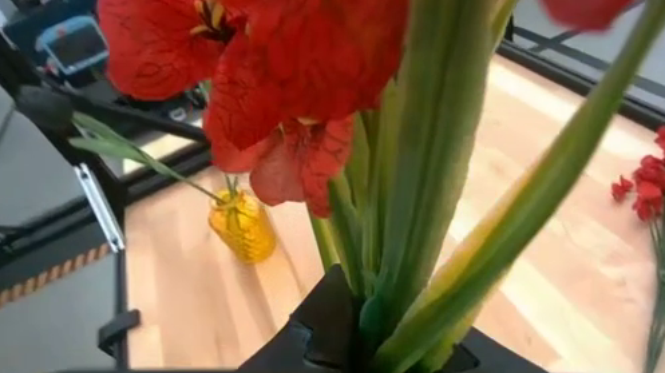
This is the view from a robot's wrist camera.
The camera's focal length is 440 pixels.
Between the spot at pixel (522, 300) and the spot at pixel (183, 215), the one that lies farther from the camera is the spot at pixel (183, 215).
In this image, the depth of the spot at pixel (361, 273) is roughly 4 inches.
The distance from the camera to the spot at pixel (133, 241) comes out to 27 inches.
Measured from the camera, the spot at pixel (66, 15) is 91 inches away.
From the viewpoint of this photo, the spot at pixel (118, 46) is 4 inches away.
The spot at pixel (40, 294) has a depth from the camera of 78 inches.
